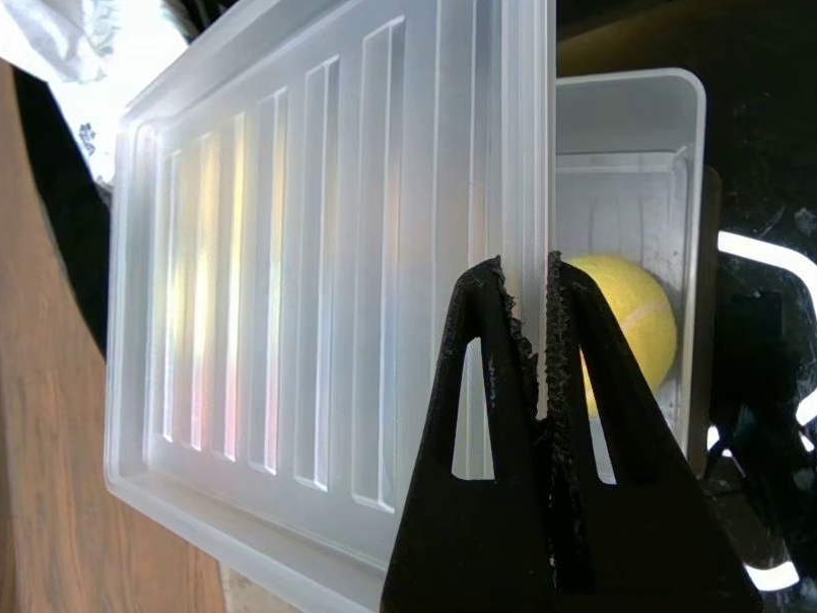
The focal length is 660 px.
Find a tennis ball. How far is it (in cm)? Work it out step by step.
Pixel: (631, 288)
Edges: (603, 255), (672, 363)
Size in the image = √((672 − 603)² + (363 − 255)²) = 128 px
True size ≈ 4.9 cm
Distance = focal length × true size / size in the image = 660 × 4.9 / 128 = 25.3 cm
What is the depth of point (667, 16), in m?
0.290
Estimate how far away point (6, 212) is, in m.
1.168
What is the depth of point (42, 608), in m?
1.152
